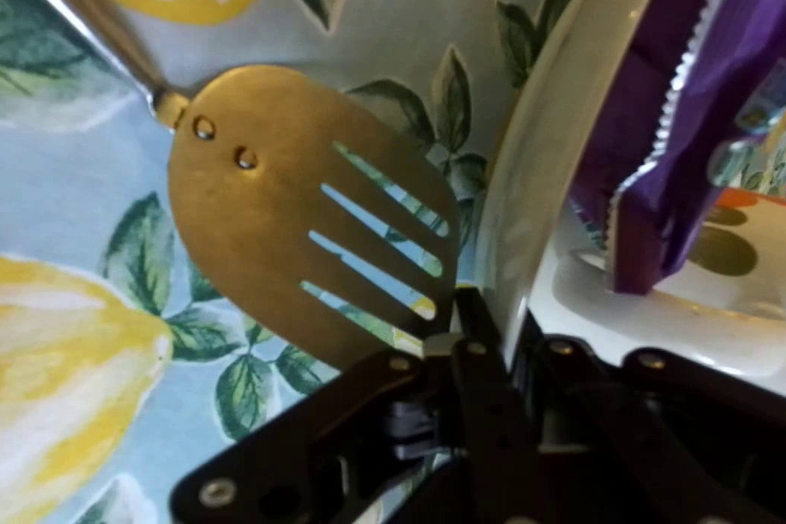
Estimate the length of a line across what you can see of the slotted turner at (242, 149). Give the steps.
Physical span ≈ 4.9 cm
Edges: (180, 236), (298, 73)
Apparent span = √((298 - 180)² + (236 - 73)²) = 201 px
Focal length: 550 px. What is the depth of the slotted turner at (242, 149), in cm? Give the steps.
Depth = focal length × physical span / apparent span = 550 × 4.9 / 201 = 13.4 cm
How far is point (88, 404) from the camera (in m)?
0.128
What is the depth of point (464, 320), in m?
0.148
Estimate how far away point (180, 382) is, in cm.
14.4
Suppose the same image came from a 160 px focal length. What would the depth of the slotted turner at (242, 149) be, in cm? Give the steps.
Depth = focal length × physical span / apparent span = 160 × 4.9 / 201 = 3.9 cm
